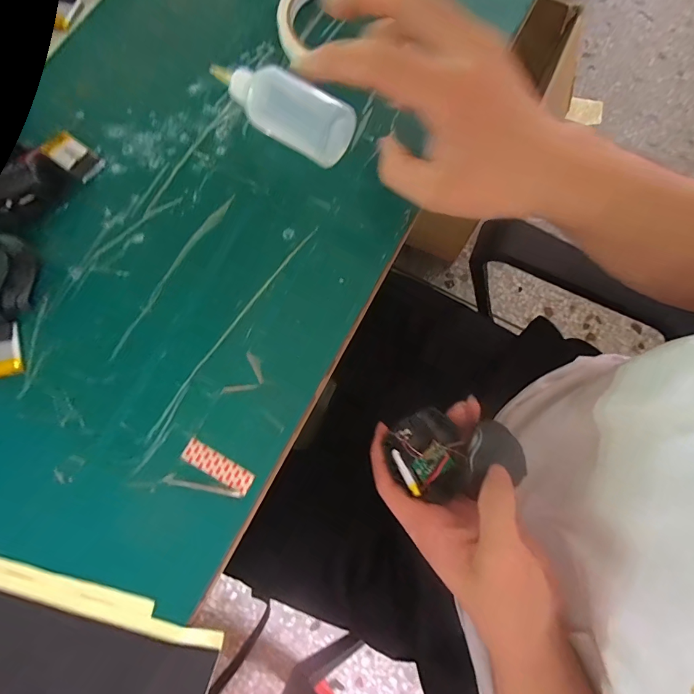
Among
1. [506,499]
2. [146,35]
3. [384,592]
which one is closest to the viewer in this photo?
[506,499]

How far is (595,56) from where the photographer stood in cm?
124.8

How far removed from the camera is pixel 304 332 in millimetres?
250

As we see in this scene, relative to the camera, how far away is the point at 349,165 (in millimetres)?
274

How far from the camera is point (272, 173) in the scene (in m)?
0.275

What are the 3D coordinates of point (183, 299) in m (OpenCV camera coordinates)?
(-0.107, -0.031, 0.255)

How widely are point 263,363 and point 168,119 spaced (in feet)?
0.643

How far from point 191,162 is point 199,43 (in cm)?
10.4

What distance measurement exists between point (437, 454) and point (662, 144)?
1.458 metres

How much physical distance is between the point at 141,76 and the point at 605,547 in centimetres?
45.5

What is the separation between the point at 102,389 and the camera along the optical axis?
0.239 meters

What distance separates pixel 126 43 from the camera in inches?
11.73

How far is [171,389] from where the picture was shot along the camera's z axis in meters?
0.239

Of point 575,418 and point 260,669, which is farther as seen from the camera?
point 260,669

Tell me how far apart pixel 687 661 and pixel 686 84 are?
5.570 ft

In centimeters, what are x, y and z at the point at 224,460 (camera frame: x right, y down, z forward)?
(-7.2, 6.6, 22.9)

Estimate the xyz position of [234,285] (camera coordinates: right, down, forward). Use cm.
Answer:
(-7.5, -4.1, 26.0)

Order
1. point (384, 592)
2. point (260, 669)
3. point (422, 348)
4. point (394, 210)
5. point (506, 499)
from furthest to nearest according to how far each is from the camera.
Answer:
point (260, 669)
point (422, 348)
point (384, 592)
point (394, 210)
point (506, 499)

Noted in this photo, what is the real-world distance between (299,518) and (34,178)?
36.9 centimetres

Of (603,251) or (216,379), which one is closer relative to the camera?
(216,379)

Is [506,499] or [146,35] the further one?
[146,35]

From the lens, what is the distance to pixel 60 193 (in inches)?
10.15

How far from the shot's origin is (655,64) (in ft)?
4.103
